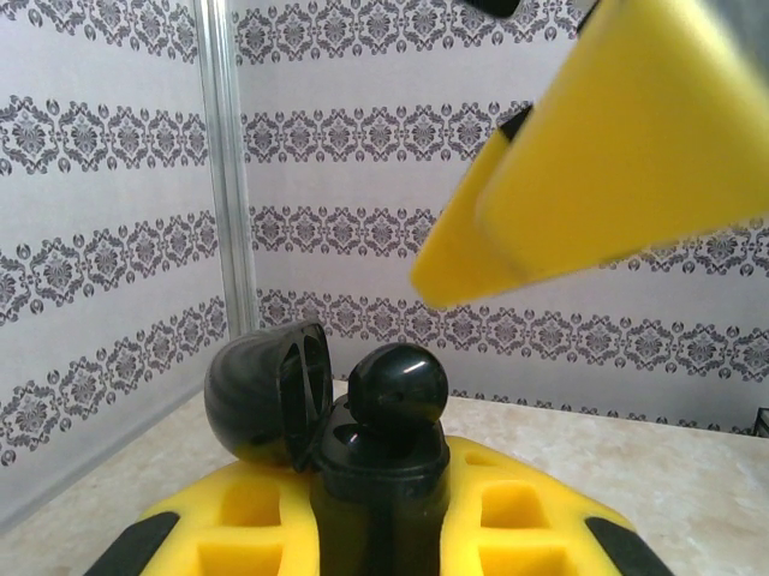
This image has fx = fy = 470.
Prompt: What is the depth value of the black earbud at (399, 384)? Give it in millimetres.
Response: 73 mm, roughly.

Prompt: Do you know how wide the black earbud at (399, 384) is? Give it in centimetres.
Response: Best guess: 1.6 cm.

